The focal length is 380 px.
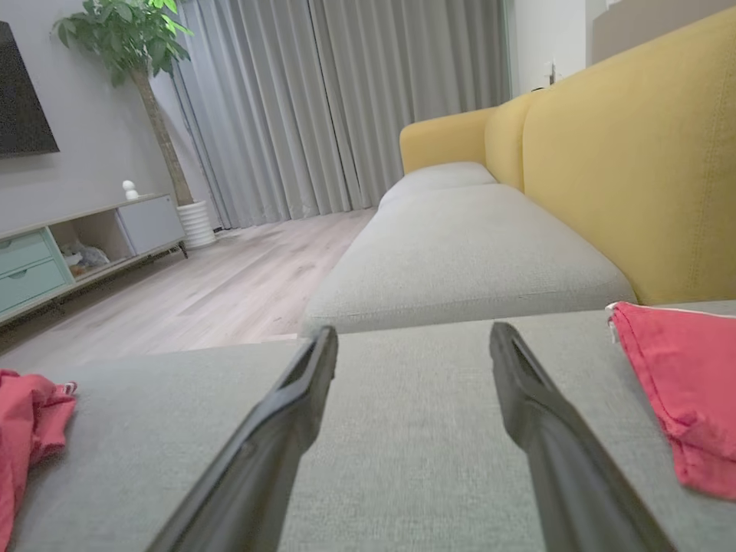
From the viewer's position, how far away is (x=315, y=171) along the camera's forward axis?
3792 mm

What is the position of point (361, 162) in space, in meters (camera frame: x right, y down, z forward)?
(-0.047, -1.058, 3.693)

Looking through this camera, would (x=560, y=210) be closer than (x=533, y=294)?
No

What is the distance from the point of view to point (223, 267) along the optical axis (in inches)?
100.72

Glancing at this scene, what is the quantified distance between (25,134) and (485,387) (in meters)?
2.993

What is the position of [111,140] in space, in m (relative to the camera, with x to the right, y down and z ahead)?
(-1.843, -0.973, 2.992)

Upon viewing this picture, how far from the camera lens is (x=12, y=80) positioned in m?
2.293

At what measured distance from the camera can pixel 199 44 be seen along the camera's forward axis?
11.807ft

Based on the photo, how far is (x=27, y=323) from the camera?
2.236 m

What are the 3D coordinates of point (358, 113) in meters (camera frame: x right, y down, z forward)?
(-0.072, -1.458, 3.558)

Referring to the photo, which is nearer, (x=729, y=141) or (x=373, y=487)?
(x=373, y=487)

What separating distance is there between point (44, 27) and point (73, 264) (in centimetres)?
154.6

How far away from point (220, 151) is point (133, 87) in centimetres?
82.2

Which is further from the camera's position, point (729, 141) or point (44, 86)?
point (44, 86)

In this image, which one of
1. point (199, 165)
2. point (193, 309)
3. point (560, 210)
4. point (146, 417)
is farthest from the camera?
point (199, 165)

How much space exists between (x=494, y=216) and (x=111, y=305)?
220.4cm

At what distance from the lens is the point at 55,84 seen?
2.631 metres

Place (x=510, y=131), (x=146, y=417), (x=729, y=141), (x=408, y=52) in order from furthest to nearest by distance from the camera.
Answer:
(x=408, y=52)
(x=510, y=131)
(x=729, y=141)
(x=146, y=417)

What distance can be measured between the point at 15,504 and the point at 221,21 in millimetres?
4110

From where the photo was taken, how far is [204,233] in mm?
3352

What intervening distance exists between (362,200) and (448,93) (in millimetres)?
1215

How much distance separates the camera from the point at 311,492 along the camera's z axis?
0.759 ft

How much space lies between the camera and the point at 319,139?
3.690 meters
